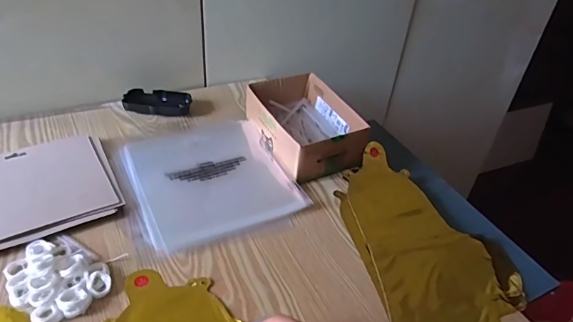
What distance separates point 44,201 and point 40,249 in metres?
0.089

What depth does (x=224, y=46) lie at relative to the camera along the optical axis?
841 mm

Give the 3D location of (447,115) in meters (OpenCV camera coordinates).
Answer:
(0.580, -0.165, 1.587)

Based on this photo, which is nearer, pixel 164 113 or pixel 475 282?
pixel 475 282

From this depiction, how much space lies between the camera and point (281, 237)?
1.860ft

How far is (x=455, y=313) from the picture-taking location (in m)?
0.507

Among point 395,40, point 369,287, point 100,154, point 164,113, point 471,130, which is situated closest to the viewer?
point 369,287

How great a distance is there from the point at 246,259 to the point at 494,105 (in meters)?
1.389

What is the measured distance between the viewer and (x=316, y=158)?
2.066ft

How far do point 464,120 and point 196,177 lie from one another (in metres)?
1.255

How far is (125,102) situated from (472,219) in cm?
58.1

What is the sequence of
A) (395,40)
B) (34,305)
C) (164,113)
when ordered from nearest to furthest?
(34,305), (164,113), (395,40)

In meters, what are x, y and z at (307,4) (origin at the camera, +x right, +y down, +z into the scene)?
(0.042, -0.310, 0.874)

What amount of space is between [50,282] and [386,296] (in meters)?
0.368

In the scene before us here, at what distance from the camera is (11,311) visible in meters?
0.454

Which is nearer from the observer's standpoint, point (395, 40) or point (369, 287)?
point (369, 287)

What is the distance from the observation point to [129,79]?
2.581ft

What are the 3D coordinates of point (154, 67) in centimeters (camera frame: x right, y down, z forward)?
(-23.8, -16.9, 79.4)

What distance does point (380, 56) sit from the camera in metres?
1.001

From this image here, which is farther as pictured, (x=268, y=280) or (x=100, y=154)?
(x=100, y=154)

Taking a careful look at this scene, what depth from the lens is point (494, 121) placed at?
5.349 ft

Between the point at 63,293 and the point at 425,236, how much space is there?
43.5cm

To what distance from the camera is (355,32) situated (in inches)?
37.06
